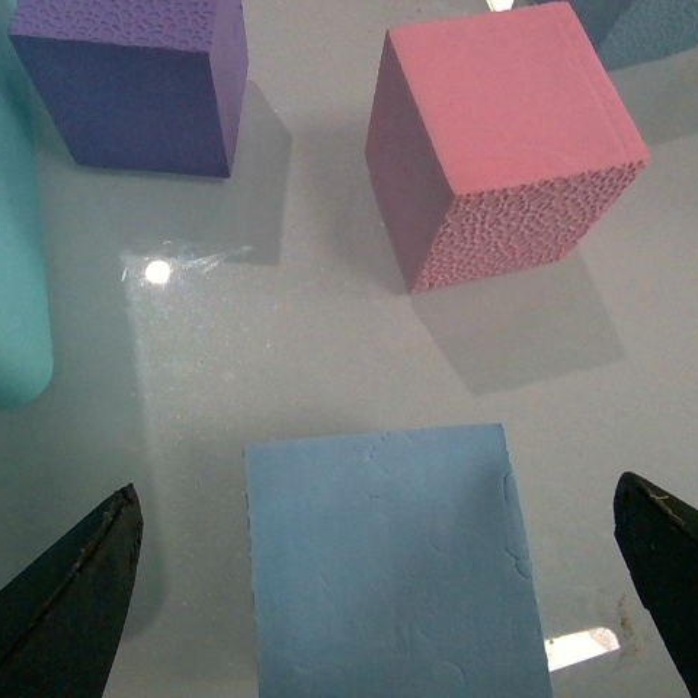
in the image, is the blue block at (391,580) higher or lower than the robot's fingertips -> In the image, the blue block at (391,580) appears lower than the robot's fingertips.
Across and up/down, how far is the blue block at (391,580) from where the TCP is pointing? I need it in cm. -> Shift 0.8 cm to the right and 2.7 cm down.
